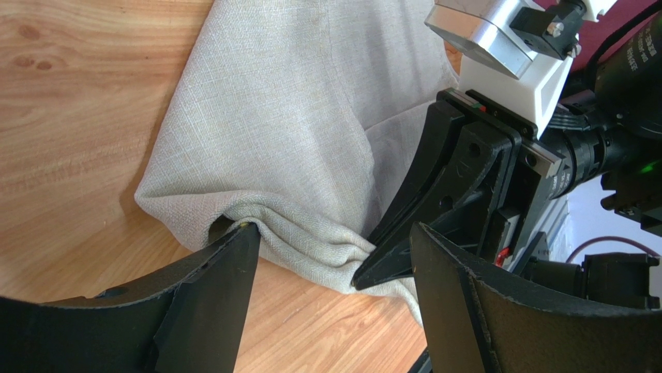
Please compute the straight-line distance between point 172,69 and point 251,263. Report lengths in m. Round it.
0.10 meters
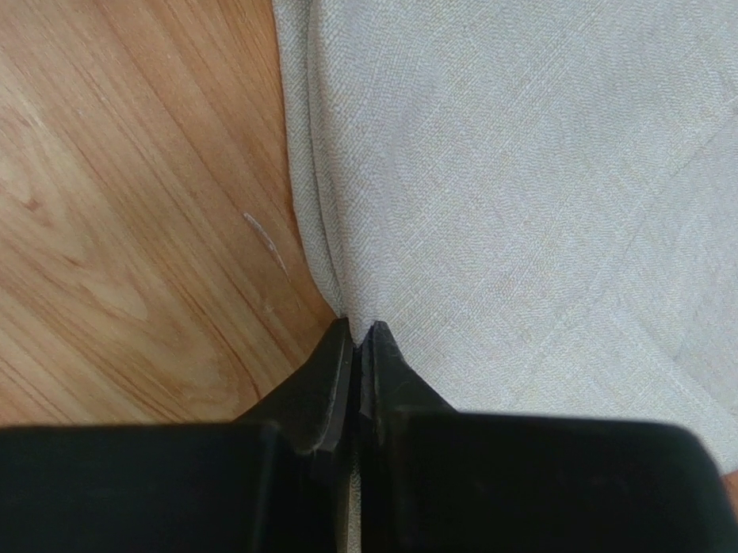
Please compute the straight-line distance between point 158,245 and point 660,331. Report lengths in m. Round it.
0.21 meters
